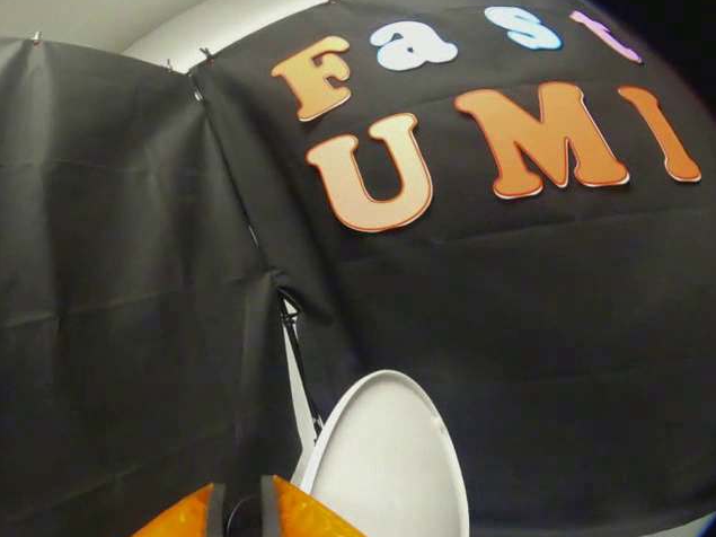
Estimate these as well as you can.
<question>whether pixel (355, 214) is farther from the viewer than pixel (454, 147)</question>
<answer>yes</answer>
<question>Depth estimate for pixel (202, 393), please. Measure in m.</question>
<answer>roughly 0.819 m</answer>
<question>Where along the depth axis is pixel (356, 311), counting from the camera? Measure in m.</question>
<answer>roughly 1.143 m</answer>
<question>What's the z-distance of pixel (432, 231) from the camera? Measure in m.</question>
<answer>roughly 0.990 m</answer>
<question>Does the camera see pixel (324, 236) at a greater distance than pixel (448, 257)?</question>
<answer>yes</answer>
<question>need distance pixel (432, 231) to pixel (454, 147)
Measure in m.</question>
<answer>roughly 0.273 m</answer>
